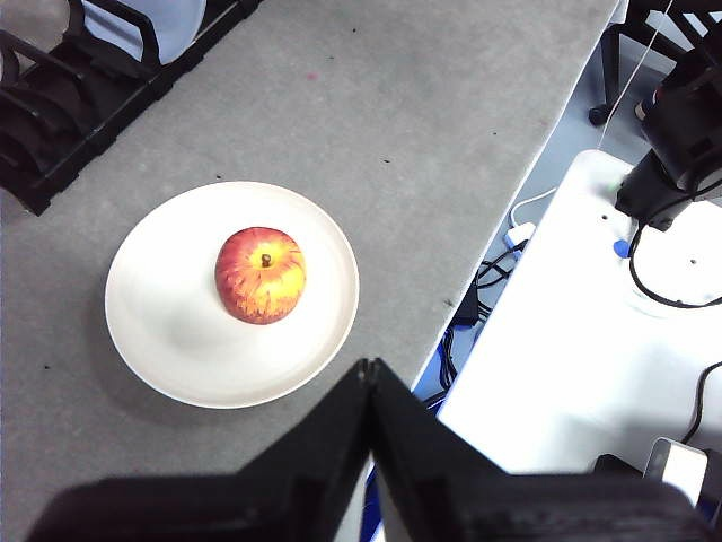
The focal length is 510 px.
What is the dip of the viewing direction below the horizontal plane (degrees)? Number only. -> 64
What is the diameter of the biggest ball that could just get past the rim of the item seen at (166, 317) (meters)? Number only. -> 0.184
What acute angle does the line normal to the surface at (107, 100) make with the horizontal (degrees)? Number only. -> 79
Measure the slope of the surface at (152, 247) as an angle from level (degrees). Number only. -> 26
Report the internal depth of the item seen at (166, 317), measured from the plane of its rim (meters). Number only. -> 0.016
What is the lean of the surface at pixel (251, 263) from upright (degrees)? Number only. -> 88
